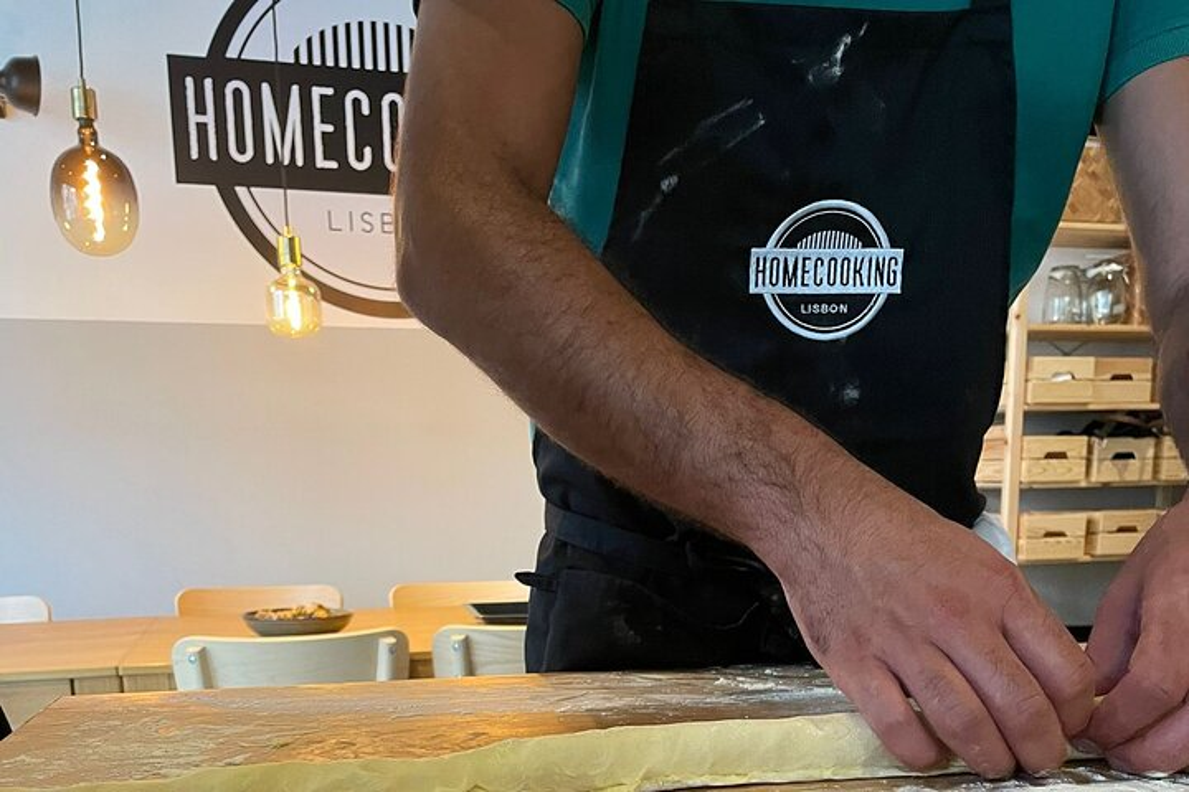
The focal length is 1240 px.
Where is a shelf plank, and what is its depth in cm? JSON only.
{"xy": [1085, 485], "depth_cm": 439.9}
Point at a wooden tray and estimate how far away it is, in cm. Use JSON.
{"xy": [1051, 548], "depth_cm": 428.0}
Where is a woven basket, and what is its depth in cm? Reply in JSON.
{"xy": [1094, 188], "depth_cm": 429.1}
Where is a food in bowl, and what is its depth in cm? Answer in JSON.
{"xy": [291, 612], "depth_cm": 338.2}
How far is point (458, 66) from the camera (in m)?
1.724
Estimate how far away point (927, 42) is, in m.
1.926
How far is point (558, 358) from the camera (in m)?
1.664
